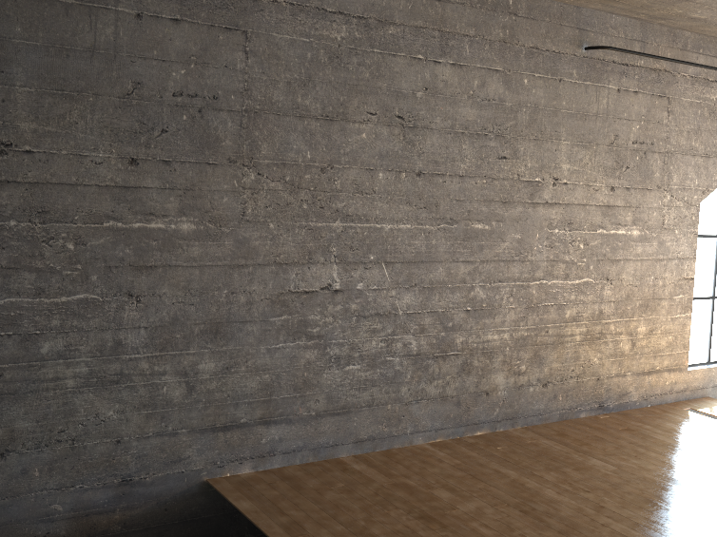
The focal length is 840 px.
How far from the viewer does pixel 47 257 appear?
348cm

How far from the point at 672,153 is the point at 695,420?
5.69ft

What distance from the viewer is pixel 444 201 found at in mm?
4500

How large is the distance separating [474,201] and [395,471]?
59.1 inches

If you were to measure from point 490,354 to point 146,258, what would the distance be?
6.82 feet

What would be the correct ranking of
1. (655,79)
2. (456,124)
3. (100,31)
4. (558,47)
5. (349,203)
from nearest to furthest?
1. (100,31)
2. (349,203)
3. (456,124)
4. (558,47)
5. (655,79)

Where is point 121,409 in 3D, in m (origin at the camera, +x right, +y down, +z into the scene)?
(-1.02, 0.60, 3.73)

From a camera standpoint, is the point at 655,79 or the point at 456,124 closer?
the point at 456,124

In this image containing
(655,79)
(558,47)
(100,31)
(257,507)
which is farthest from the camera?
(655,79)

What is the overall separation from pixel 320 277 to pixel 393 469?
101 centimetres

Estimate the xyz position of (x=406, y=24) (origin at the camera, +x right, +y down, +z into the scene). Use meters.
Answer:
(0.25, -1.25, 4.22)

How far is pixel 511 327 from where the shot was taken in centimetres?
487

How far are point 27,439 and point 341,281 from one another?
1.56 metres

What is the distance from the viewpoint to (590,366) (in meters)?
5.26

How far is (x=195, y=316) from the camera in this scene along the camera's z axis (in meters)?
3.85

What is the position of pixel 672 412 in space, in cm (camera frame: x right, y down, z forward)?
(207, 94, 551)

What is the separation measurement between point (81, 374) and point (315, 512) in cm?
114

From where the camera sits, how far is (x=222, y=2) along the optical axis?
12.2ft

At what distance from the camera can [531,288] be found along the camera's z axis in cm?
491

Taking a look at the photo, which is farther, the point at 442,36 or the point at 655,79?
the point at 655,79

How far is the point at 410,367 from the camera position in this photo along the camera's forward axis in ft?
14.8

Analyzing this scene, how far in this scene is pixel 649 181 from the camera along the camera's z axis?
5356mm
